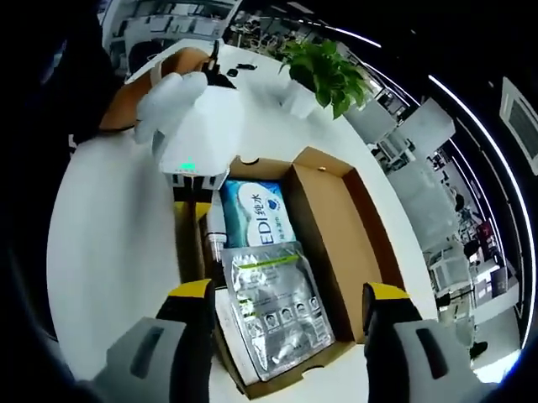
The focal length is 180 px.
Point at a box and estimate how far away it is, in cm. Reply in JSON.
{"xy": [334, 220], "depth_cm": 27.7}
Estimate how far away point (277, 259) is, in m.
0.213
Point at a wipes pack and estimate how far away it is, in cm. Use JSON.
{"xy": [256, 218], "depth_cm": 23.2}
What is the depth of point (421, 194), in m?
0.708
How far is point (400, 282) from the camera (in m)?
0.258
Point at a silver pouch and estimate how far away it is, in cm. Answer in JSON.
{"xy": [279, 310], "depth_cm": 17.8}
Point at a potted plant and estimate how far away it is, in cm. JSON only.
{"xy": [325, 79], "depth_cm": 46.4}
